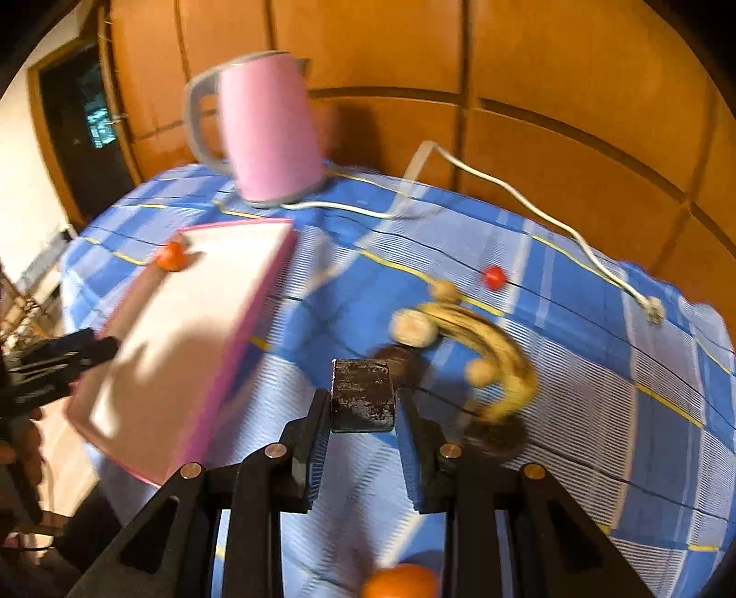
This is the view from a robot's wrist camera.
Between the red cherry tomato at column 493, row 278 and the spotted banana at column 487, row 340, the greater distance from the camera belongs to the red cherry tomato.
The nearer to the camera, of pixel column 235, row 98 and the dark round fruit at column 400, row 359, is the dark round fruit at column 400, row 359.
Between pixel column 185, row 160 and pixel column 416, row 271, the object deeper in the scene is pixel column 185, row 160.
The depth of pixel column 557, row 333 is 0.231 meters.
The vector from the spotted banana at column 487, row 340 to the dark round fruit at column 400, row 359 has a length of 0.073 meters.
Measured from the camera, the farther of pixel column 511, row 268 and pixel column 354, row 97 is pixel column 354, row 97.
